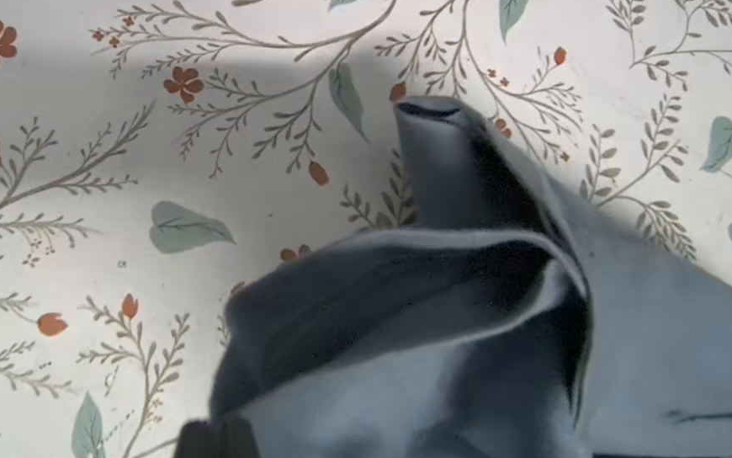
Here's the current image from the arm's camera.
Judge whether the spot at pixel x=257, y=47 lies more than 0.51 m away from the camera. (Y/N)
N.
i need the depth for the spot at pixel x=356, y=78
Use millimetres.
The camera is 243 mm from the spot at pixel x=356, y=78.
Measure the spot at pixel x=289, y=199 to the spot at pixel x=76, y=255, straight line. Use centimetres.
About 8.4 cm, straight-line.
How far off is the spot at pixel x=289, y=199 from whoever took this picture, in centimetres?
The camera is 22.6 cm from the spot at pixel x=289, y=199.
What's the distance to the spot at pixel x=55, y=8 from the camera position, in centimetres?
Somewhere near 19.1 cm.
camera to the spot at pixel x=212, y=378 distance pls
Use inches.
Somewhere near 8.2 in.
